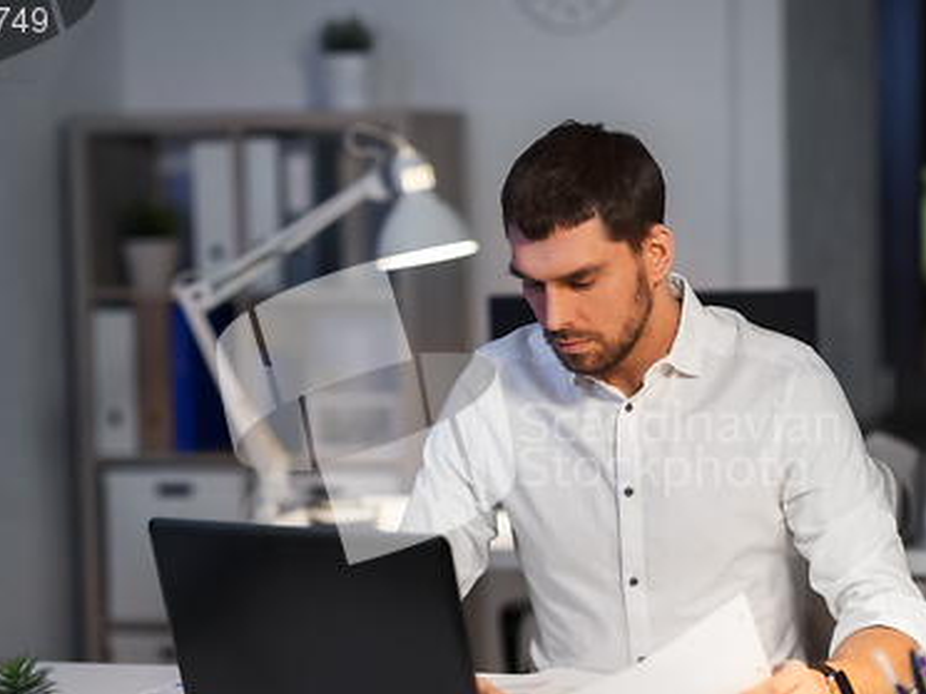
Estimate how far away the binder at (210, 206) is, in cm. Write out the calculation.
Endpoints: (211, 140), (214, 268)
True size ≈ 21.1 cm
Size in pixels = sqrt((214 - 211)^2 + (268 - 140)^2) = 128 px
Focal length ≈ 2890 px
Depth = focal length * true size / size in pixels = 2890 * 21.1 / 128 = 476.4 cm
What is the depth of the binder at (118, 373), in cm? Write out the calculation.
Endpoints: (111, 307), (117, 456)
True size ≈ 24.9 cm
Size in pixels = sqrt((117 - 111)^2 + (456 - 307)^2) = 149 px
Depth = focal length * true size / size in pixels = 2890 * 24.9 / 149 = 483.0 cm
